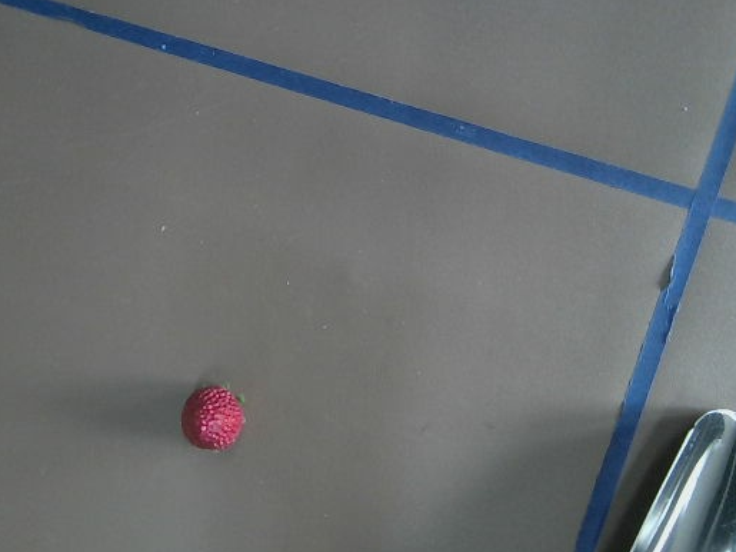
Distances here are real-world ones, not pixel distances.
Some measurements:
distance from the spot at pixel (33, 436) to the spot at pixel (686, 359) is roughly 34.2 cm
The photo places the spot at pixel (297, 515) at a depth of 34.6 cm.
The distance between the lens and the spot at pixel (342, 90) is 33.9 cm.
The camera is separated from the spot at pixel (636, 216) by 33.0 cm.
